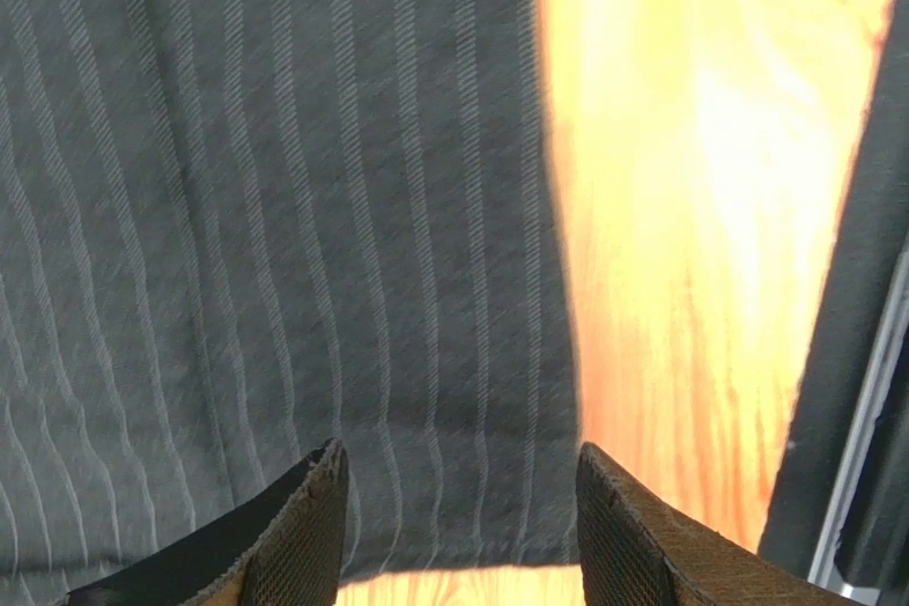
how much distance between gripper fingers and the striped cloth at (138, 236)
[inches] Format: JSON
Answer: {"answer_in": 3.7}
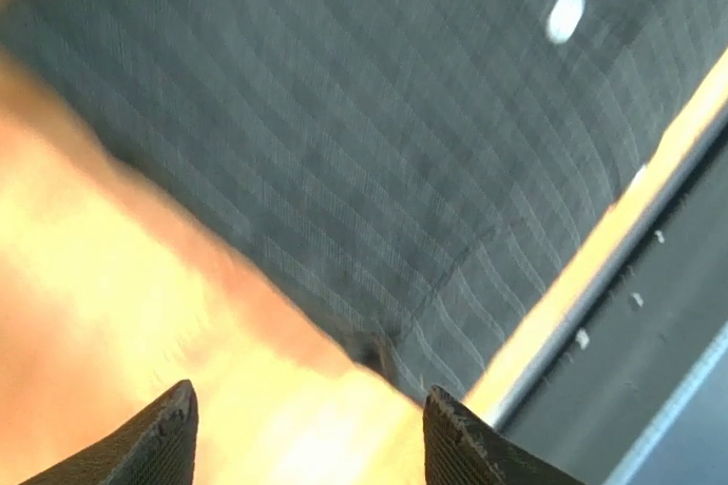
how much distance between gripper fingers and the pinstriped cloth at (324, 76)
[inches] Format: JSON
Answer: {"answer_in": 4.1}
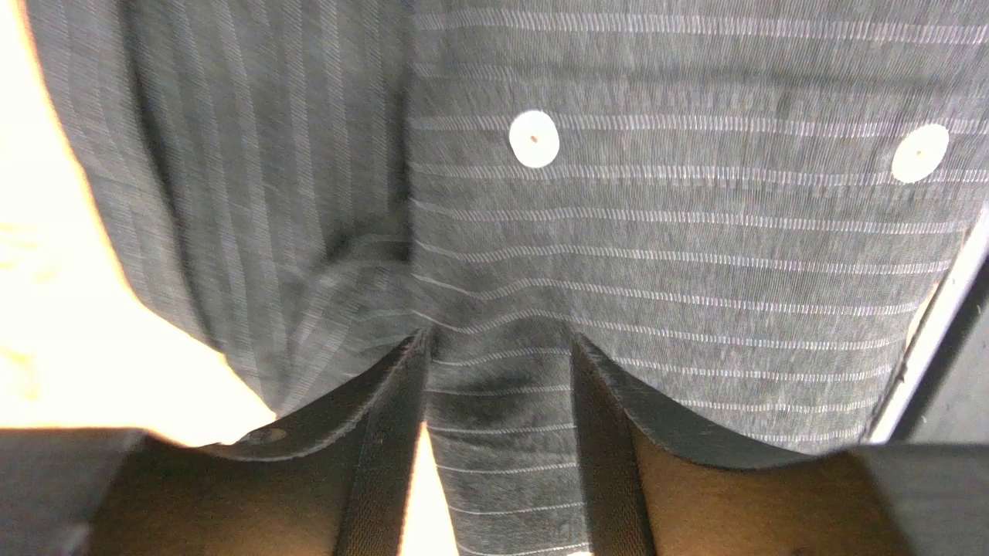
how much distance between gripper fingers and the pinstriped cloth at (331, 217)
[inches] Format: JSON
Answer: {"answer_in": 2.9}
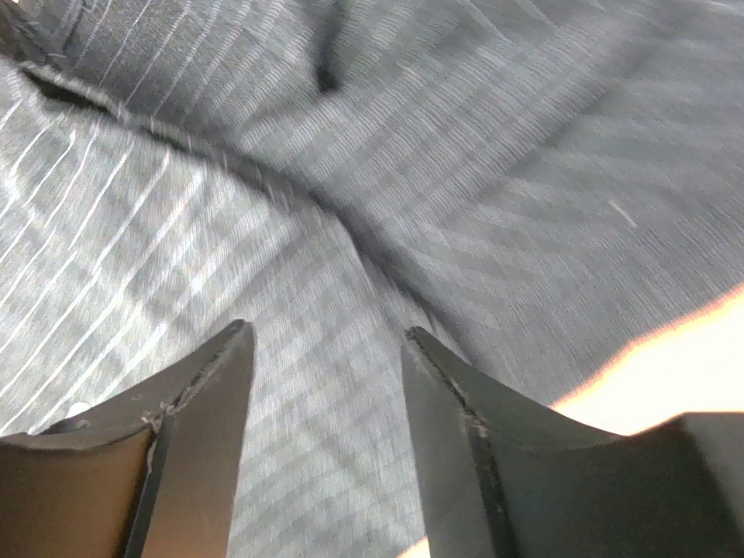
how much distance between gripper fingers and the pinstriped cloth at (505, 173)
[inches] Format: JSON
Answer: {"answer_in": 3.3}
